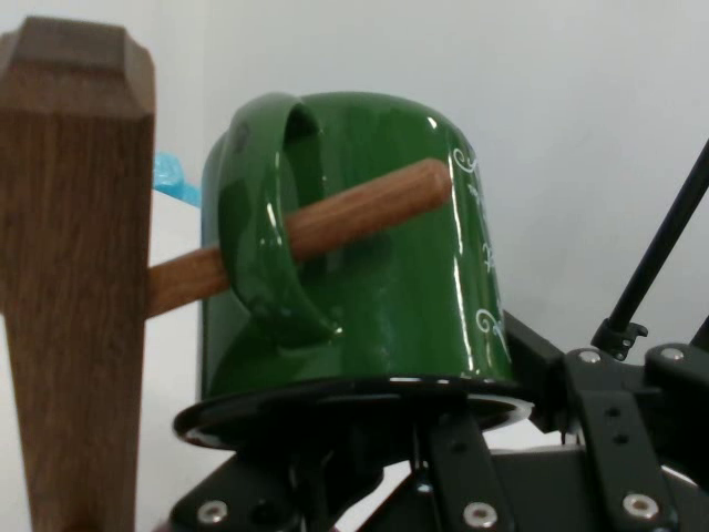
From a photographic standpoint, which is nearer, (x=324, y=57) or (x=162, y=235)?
(x=162, y=235)

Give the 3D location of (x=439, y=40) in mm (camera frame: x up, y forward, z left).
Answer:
(284, 851, -106)

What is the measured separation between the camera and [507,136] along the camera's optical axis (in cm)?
89.1

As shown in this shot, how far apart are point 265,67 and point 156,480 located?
694mm

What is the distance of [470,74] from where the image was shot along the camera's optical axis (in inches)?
33.94

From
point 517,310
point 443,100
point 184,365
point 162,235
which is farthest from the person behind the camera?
point 517,310

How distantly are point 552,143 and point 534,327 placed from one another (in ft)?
1.049

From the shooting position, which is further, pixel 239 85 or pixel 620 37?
pixel 239 85

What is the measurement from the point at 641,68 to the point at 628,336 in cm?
33.2

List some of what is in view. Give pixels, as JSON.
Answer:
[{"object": "wooden peg", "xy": [322, 226]}]

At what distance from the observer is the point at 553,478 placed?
0.109m

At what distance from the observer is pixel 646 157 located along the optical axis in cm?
84.3

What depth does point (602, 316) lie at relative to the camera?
3.289ft

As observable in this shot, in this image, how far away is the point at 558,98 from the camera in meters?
0.840

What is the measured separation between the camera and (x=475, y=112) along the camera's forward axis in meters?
0.888

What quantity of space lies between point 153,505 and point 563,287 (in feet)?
2.460

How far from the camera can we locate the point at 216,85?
1.003 metres

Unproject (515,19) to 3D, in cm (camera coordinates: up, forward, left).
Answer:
(29.3, 80.6, -19.1)
